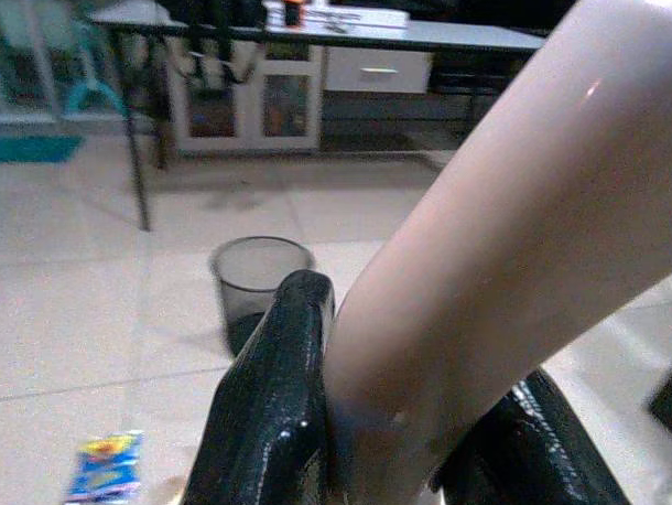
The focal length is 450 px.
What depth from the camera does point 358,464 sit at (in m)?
0.06

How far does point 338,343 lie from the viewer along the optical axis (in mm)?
62

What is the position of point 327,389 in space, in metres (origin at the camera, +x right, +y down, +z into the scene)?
(-0.001, 0.019, 0.062)

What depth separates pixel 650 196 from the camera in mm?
62

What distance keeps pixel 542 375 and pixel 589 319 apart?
0.01 metres

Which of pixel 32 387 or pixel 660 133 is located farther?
pixel 32 387

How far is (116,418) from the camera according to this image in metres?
0.90

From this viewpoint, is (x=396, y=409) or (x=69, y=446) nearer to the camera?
(x=396, y=409)

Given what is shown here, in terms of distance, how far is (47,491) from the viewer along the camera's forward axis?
782 millimetres

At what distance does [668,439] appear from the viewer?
955mm

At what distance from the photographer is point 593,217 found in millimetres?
64

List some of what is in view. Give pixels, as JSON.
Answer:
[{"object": "dustpan handle", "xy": [498, 289]}]

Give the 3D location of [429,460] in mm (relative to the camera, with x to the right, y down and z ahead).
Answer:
(14, 30, 65)

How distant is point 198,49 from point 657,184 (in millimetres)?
1287

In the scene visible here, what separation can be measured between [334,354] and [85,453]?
0.98 meters

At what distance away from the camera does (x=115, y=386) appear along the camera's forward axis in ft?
3.15

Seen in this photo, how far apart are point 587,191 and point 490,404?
0.107 ft
